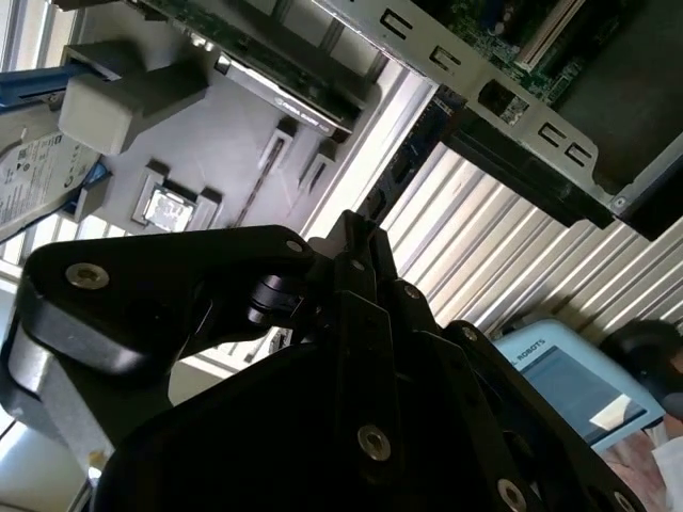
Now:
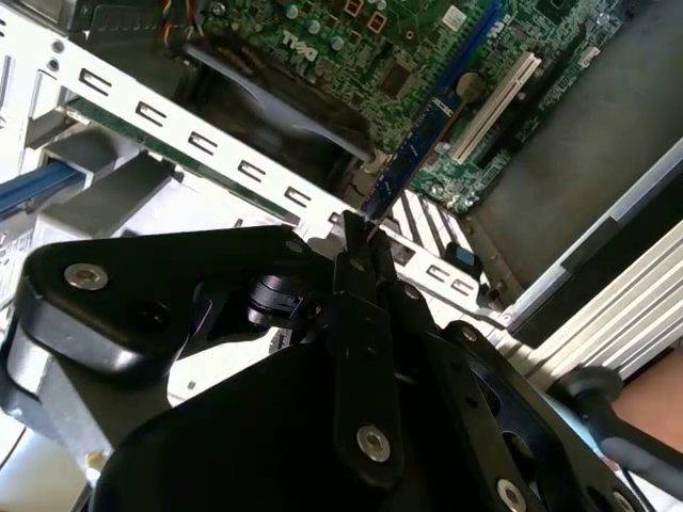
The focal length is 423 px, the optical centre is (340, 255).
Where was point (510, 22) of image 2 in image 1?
out of view
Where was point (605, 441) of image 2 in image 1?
[667, 397]
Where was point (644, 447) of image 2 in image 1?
out of view
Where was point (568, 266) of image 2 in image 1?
out of view
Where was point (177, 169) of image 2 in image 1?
[222, 59]
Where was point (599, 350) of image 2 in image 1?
[659, 299]
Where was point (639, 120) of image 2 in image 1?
out of view
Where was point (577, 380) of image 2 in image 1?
[631, 336]
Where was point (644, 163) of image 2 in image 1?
out of view
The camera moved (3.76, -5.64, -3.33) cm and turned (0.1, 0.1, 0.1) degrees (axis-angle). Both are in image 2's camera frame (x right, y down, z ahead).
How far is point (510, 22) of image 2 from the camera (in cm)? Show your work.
Same point in image 1: out of view, so can't triangulate
Depth by eye ~ 28.6 cm
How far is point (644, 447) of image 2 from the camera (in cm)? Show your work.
Same point in image 1: out of view, so can't triangulate
Depth by eye ~ 40.9 cm
